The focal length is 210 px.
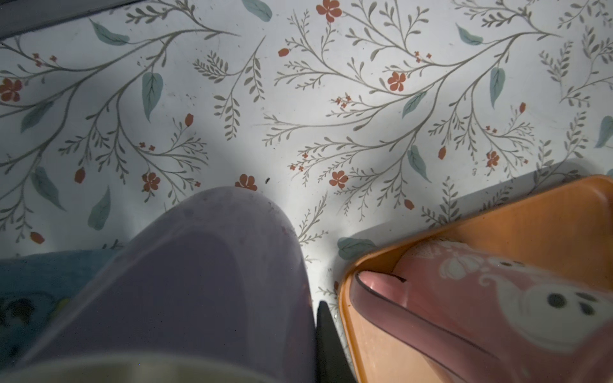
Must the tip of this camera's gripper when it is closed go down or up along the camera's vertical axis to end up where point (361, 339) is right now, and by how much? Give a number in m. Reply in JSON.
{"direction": "down", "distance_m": 0.065}

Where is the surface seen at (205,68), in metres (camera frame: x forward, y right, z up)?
(0.164, -0.077, 0.088)

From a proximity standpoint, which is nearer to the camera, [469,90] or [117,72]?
[117,72]

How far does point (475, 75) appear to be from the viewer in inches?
7.27

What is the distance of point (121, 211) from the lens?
0.529ft

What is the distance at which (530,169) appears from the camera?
0.193 m

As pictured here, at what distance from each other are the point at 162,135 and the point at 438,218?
232 mm

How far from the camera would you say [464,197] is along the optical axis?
0.188 meters

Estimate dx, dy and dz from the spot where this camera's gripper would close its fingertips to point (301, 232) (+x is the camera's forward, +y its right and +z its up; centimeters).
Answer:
(8.1, -0.4, 2.0)

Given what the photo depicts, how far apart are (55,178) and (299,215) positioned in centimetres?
18.0

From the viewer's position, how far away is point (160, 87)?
0.528 feet

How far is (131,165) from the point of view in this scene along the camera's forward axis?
161 millimetres

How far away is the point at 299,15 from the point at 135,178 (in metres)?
0.172

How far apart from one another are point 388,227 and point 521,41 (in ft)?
0.632

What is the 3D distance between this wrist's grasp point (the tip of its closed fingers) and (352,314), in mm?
102

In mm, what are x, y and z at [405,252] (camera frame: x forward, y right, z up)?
(180, 82, -48)

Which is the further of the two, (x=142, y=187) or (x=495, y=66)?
(x=495, y=66)

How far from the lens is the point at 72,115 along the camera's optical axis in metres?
0.156

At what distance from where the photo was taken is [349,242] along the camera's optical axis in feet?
0.587

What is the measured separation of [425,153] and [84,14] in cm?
27.8

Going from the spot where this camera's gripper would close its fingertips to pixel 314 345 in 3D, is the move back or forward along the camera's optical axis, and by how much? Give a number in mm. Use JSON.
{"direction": "back", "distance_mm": 27}

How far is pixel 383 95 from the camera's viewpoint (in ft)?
0.583

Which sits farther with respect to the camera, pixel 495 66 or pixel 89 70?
pixel 495 66

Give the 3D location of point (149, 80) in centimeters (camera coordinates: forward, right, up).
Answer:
(16.0, -11.7, 7.8)

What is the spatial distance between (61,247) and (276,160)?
169mm
